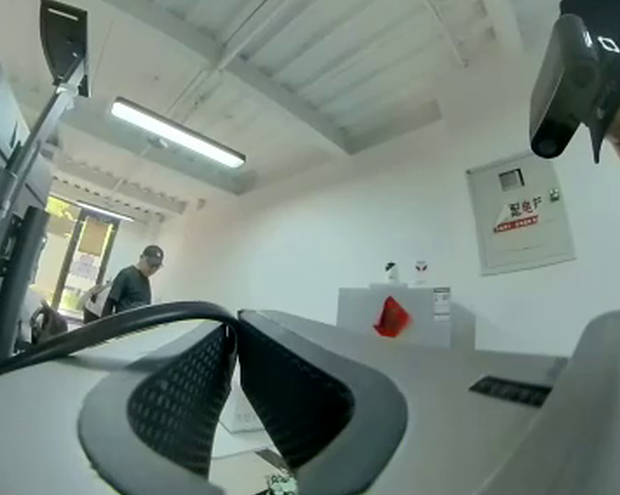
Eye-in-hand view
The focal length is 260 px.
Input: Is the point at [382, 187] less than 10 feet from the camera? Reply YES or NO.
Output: YES.
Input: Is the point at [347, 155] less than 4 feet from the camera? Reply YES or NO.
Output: NO.
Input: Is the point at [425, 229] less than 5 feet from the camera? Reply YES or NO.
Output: NO.
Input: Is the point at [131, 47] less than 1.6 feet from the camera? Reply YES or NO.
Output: NO.
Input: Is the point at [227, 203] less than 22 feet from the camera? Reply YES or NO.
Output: YES.
